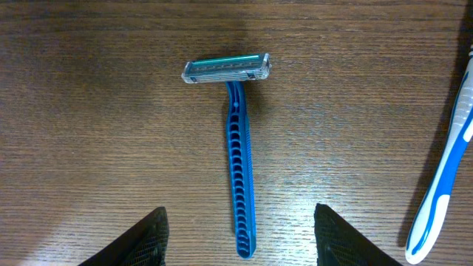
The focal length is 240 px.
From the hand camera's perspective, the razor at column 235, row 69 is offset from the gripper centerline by 0.052 m up.
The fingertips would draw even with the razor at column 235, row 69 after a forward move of 0.036 m.
